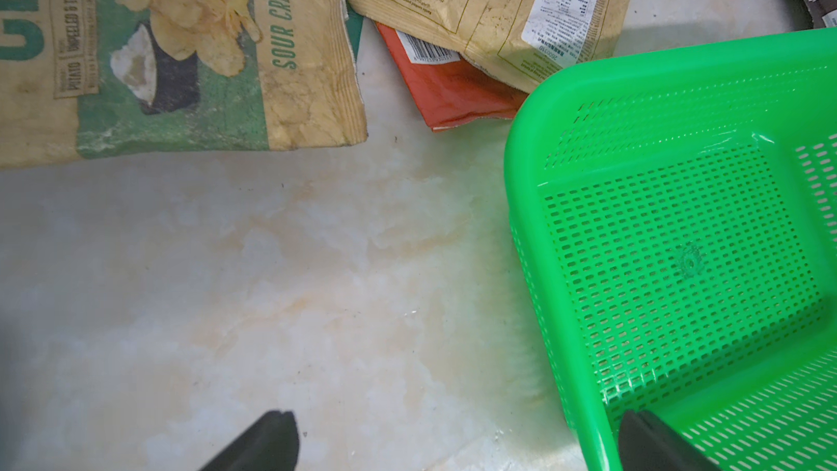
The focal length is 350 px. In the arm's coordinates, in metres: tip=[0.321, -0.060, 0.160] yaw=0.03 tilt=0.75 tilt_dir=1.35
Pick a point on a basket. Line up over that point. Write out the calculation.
Basket: pixel (721, 177)
Where the gripper would land: (397, 357)
Offset right in the picture ≈ 0.293 m
Offset up in the picture ≈ 0.141 m
Picture right, in the arm's axes = (cos(yaw), sin(yaw)) = (cos(0.03), sin(0.03)) = (1.000, 0.030)
Picture up, in the arm's axes = (-sin(yaw), cos(yaw)) = (-0.030, 1.000)
Move = offset right * picture right + offset up * picture up = 0.293 * (1.000, 0.030) + 0.141 * (-0.030, 1.000) = (0.289, 0.150) m
New position = tip + move = (0.321, -0.060) + (0.289, 0.150) = (0.610, 0.090) m
Length of the move = sqrt(0.289^2 + 0.150^2) = 0.326 m
Lined up before the move (within 0.02 m)? 0.326 >= 0.02, so no
